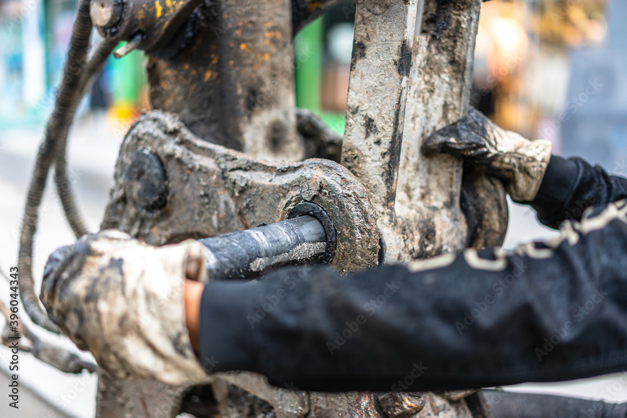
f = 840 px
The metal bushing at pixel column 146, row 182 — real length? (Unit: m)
Roughly 0.083 metres.

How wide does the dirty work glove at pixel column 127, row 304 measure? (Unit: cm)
Roughly 12.4 centimetres.

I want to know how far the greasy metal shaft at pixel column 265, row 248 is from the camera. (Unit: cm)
Roughly 81.3 centimetres.

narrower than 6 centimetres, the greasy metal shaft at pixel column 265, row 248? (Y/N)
Y.

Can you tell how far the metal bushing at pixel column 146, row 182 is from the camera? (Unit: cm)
Roughly 105.5 centimetres.

